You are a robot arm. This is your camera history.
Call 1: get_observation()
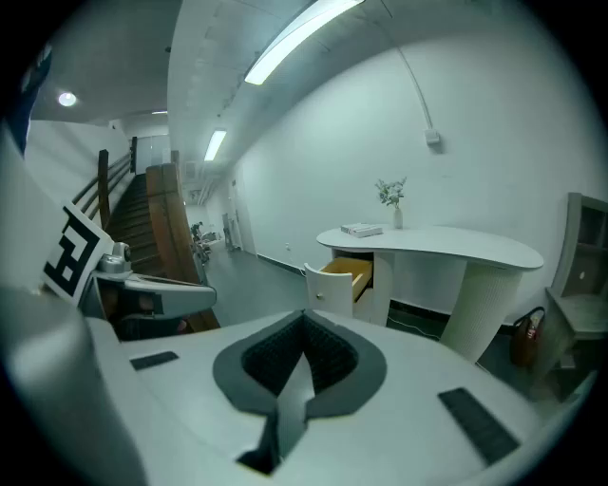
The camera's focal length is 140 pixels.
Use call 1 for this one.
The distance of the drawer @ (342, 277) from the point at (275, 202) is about 69 in.
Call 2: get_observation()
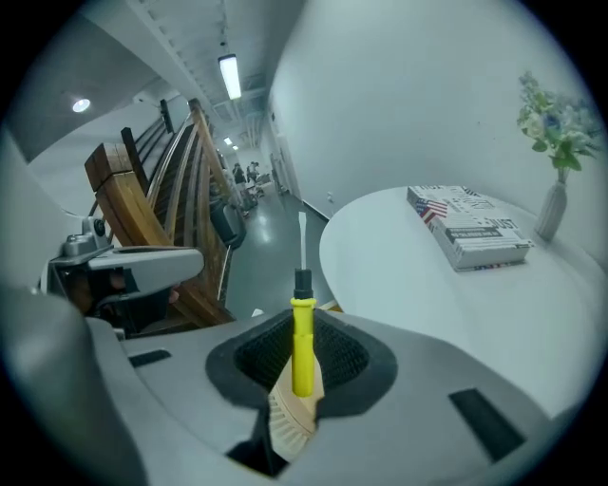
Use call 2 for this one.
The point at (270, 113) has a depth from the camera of 92 in.
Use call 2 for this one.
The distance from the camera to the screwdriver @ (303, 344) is 4 in.
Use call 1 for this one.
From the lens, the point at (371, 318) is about 32 in away.
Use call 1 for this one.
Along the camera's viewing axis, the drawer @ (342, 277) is 21 in out.
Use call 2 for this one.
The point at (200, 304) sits 26 in from the camera.
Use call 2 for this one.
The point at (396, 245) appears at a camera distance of 8 in.
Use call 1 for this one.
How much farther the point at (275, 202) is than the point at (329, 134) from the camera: 35 in.
